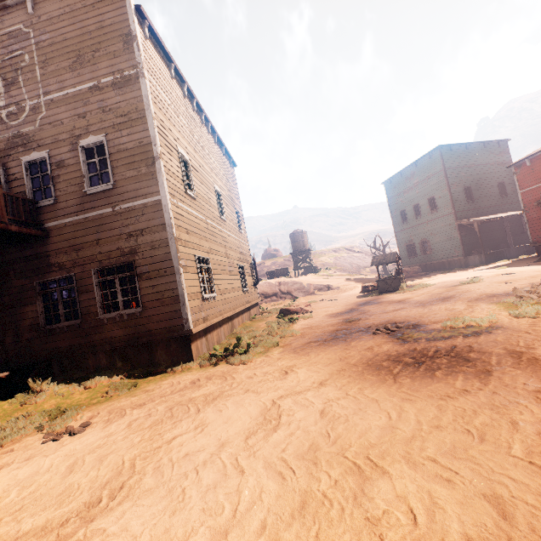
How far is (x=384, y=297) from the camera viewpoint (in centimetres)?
1475

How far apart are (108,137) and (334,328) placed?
368 inches

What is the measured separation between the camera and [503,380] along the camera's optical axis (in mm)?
3579

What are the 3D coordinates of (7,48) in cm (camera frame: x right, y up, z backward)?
(-861, 727, -895)

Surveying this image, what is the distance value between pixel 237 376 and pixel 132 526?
3.62 metres

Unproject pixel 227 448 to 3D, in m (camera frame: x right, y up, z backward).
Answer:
(-0.51, -2.14, -3.26)

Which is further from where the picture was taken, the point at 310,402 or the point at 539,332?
the point at 539,332

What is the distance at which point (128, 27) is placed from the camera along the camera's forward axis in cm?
842

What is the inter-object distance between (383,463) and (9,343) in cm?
1110

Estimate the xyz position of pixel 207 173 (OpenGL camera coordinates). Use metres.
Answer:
(-3.00, 4.56, -12.90)

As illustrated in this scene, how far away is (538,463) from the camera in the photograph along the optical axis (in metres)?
2.16

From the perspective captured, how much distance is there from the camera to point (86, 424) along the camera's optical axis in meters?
4.85

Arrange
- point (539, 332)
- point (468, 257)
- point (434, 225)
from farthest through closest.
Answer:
point (434, 225)
point (468, 257)
point (539, 332)

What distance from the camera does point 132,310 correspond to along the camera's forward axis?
26.5 feet

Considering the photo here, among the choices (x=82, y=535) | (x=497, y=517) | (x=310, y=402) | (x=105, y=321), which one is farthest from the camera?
(x=105, y=321)

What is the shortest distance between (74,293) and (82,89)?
251 inches

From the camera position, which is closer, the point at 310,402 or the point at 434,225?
the point at 310,402

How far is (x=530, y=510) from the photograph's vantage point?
1814 mm

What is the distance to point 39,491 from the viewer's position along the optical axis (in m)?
3.15

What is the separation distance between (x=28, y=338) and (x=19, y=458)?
232 inches

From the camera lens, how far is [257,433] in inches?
136

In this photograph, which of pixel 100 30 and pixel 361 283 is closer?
pixel 100 30

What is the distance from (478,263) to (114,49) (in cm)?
2720
